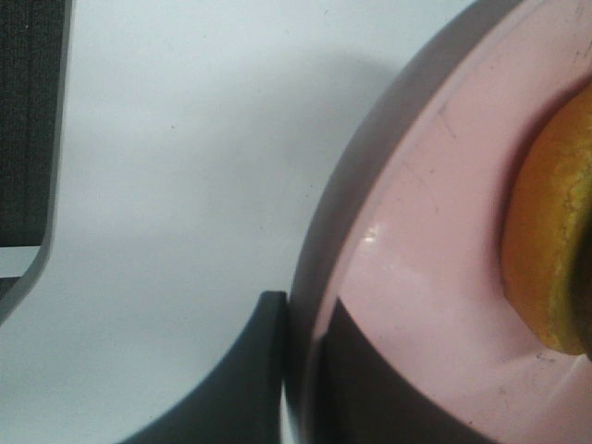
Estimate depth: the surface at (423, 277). 12.5 cm
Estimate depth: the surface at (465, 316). 13.7 cm
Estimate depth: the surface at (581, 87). 12.7 cm
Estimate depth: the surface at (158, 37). 20.5 cm
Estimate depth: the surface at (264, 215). 26.8 cm
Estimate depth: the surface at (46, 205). 20.2 cm
